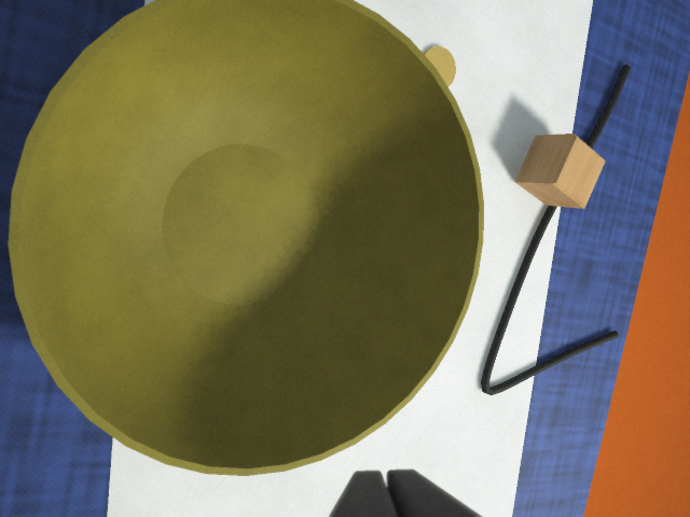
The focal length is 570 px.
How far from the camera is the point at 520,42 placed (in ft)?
1.086

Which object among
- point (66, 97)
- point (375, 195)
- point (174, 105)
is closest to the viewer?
point (66, 97)

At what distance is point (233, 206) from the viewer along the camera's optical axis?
0.263 metres

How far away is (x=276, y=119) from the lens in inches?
10.34

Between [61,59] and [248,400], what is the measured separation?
0.527 feet

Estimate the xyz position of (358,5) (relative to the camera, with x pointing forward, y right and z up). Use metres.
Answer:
(0.213, 0.005, 0.094)

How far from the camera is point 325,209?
11.17 inches

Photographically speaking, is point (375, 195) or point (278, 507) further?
point (278, 507)

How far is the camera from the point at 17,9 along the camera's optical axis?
217 mm

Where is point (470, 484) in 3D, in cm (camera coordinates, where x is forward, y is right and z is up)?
(36.7, 8.1, -14.6)

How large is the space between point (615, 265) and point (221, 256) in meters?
0.283

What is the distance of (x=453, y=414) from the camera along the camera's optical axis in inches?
13.81

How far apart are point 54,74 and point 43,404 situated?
5.39 inches

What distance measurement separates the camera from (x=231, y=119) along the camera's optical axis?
254 millimetres

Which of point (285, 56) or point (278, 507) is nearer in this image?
point (285, 56)

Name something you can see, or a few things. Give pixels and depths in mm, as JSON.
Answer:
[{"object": "block", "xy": [560, 170], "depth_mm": 318}, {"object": "coin", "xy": [442, 63], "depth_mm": 306}, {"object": "bowl", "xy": [246, 229], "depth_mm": 267}]

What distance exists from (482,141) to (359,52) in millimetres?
120

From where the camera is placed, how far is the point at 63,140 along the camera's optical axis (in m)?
0.191
